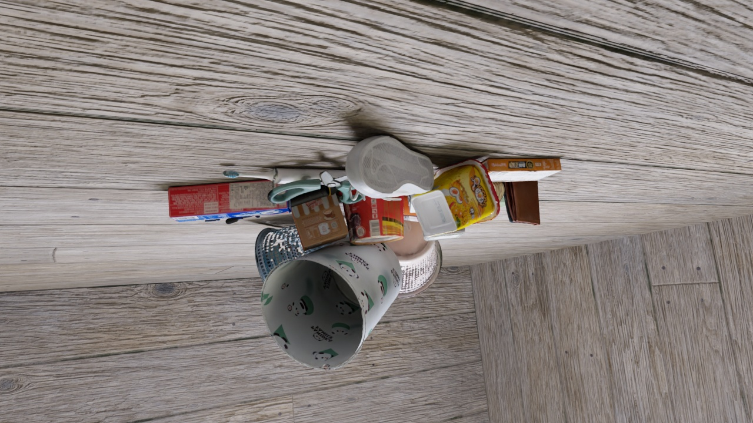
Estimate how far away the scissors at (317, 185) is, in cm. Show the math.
Edge pixels: (267, 195), (363, 195)
Real span across the view ≈ 16.4 cm
Span in the image = 363 - 267 = 96 px
Focal length ≈ 540 px
Depth = focal length · real span / span in the image = 540 · 16.4 / 96 = 92.2 cm
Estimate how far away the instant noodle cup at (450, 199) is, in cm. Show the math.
Edge pixels: (416, 214), (493, 183)
Real span across the view ≈ 14.5 cm
Span in the image = √((493 - 416)² + (214 - 183)²) = 83 px
Depth = focal length · real span / span in the image = 540 · 14.5 / 83 = 94.3 cm
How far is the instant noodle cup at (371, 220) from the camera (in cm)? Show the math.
Edge pixels: (347, 220), (404, 220)
Real span across the view ≈ 11.6 cm
Span in the image = 404 - 347 = 57 px
Depth = focal length · real span / span in the image = 540 · 11.6 / 57 = 109.9 cm
